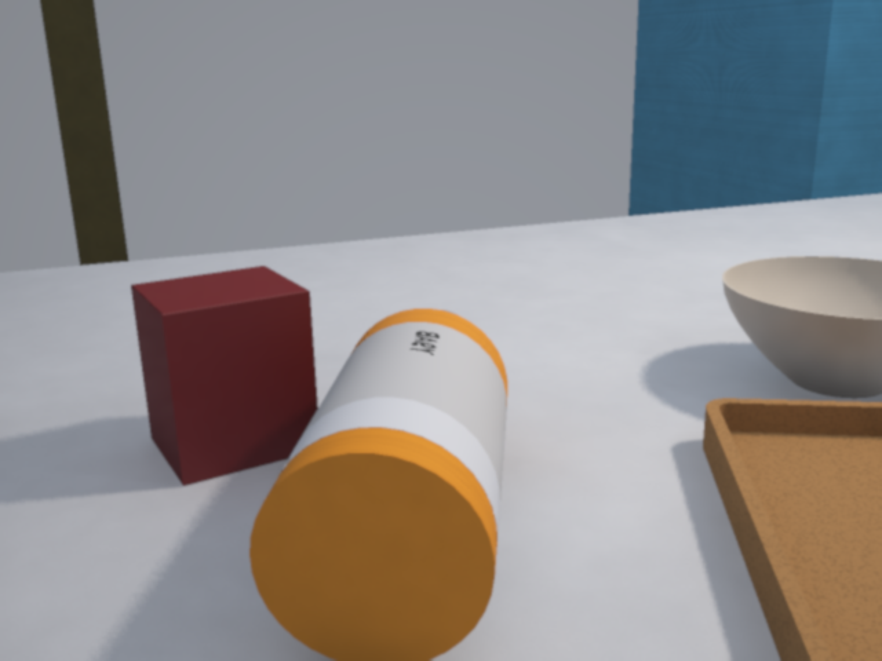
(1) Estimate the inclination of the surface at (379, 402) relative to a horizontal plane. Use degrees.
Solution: 2°
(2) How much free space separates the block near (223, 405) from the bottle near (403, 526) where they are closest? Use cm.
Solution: 1.5 cm
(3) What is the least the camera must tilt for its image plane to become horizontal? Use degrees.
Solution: 72°
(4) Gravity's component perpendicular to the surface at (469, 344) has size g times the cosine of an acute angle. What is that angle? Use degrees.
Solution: 36°
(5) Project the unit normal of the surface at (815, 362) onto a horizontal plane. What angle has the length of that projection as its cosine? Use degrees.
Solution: 39°
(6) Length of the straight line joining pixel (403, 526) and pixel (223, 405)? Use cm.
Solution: 13.7 cm
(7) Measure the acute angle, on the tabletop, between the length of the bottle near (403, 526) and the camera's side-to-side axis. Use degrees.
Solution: 84°
